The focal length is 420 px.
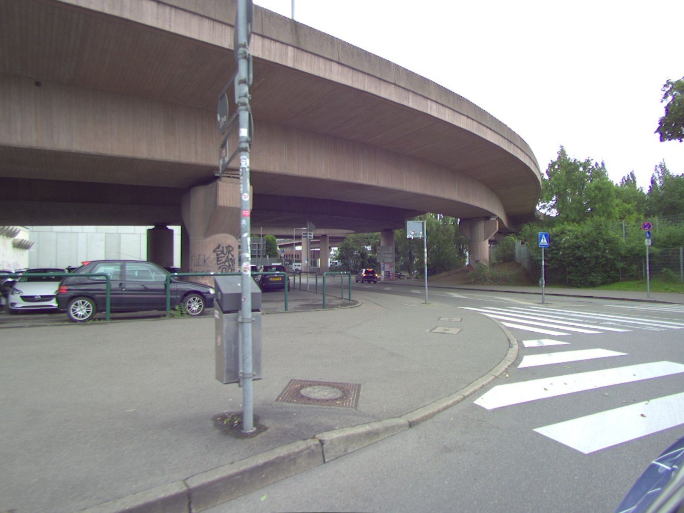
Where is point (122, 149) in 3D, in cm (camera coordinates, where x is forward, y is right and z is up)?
(1350, -717, 336)

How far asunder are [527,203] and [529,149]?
97.8 ft

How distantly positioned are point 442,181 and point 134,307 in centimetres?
2199

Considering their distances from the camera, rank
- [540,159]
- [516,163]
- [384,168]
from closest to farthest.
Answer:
[384,168]
[516,163]
[540,159]

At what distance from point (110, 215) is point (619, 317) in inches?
1088

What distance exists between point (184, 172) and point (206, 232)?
2.41 m

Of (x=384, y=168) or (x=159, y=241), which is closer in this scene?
(x=384, y=168)

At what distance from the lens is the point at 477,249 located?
43596 millimetres

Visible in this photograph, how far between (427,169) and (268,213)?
12687 mm

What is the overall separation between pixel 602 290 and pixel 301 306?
20.7m

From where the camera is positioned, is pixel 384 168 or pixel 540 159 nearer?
pixel 384 168

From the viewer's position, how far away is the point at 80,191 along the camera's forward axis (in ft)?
72.7

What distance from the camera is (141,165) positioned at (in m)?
14.7

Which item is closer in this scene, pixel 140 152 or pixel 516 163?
pixel 140 152

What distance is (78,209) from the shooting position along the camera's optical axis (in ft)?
78.9

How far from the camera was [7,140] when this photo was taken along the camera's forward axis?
38.4 feet

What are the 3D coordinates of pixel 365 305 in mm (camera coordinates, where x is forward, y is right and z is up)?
(13279, 716, -1461)

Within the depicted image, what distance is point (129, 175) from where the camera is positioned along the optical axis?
1592 cm

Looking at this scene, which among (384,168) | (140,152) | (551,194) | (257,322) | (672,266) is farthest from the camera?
(551,194)

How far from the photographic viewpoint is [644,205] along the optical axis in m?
72.6

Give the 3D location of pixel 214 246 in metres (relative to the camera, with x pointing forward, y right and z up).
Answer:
(16.58, -5.05, 0.37)

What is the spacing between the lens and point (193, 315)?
10097 mm

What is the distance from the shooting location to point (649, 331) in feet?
31.1
